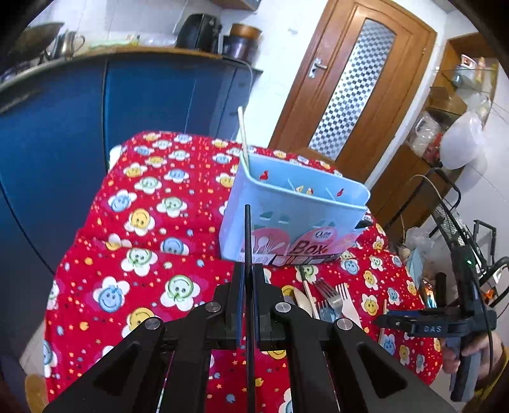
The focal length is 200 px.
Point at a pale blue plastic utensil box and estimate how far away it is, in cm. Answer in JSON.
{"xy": [296, 228], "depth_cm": 19.7}
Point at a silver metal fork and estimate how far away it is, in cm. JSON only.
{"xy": [334, 299], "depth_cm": 21.4}
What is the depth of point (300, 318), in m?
0.065
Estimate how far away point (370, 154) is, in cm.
128.9
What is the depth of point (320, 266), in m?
0.262
